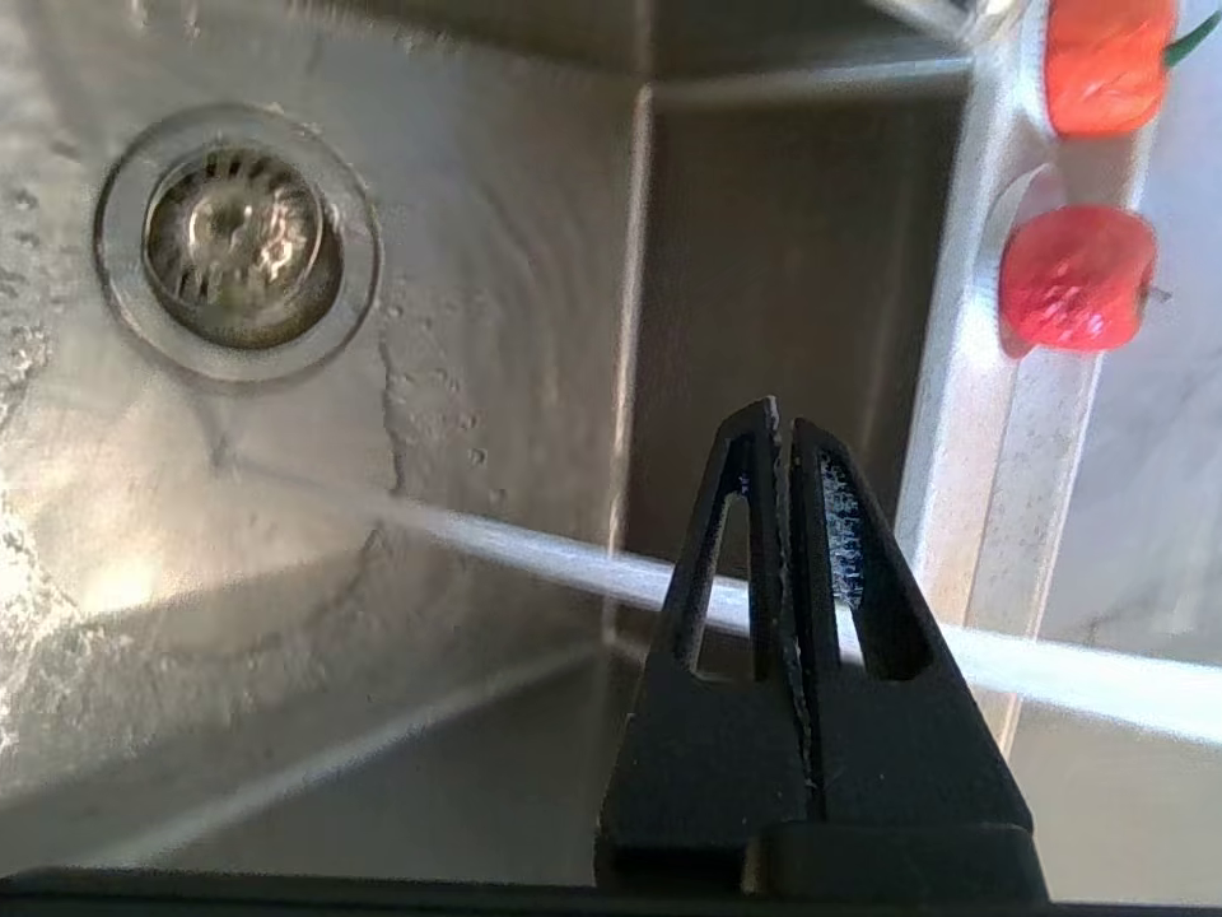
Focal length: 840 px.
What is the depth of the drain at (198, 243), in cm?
36.1
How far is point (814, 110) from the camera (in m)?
0.46
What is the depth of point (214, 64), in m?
0.35
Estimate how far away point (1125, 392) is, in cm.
49.3
